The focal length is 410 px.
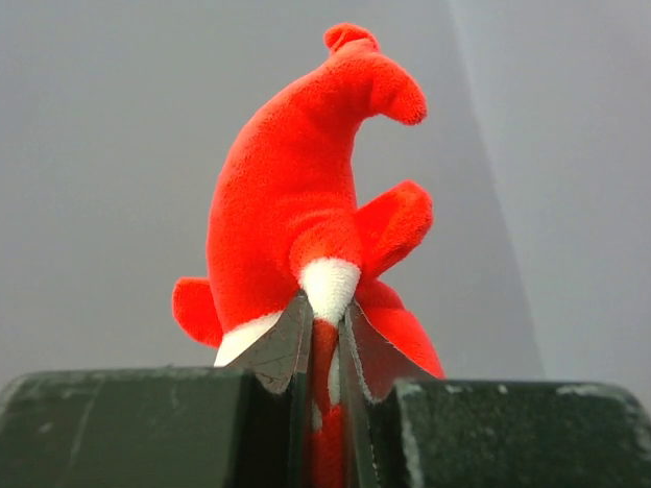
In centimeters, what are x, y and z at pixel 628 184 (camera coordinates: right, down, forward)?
(32.3, -6.4, 42.9)

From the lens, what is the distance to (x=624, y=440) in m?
0.030

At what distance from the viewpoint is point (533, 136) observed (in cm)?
55.1

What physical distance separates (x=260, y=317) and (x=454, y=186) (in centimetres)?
58.8

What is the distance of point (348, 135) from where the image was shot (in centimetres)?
16.4

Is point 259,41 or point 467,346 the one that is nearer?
point 259,41

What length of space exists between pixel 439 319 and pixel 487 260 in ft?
0.441

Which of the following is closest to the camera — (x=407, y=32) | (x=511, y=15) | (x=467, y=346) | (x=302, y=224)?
(x=302, y=224)

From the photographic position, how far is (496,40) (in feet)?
1.821

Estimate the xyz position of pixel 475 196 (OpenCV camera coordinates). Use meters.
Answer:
(0.250, -0.079, 0.683)

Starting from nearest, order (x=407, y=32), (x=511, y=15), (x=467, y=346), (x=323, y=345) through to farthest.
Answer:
(x=323, y=345) → (x=511, y=15) → (x=407, y=32) → (x=467, y=346)

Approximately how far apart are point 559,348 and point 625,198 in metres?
0.338

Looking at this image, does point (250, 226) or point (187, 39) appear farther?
point (187, 39)

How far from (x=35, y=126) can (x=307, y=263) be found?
19.61 inches

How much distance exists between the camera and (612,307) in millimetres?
515

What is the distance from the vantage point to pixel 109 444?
3.1 cm

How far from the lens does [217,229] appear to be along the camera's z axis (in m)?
0.155

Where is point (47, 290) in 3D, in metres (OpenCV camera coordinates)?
(-0.360, 0.060, 0.530)

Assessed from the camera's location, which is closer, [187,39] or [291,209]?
[291,209]

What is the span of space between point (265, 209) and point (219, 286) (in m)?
0.034

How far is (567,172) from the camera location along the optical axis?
1.678 ft

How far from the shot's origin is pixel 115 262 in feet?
1.760

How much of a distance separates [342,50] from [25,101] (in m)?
0.482
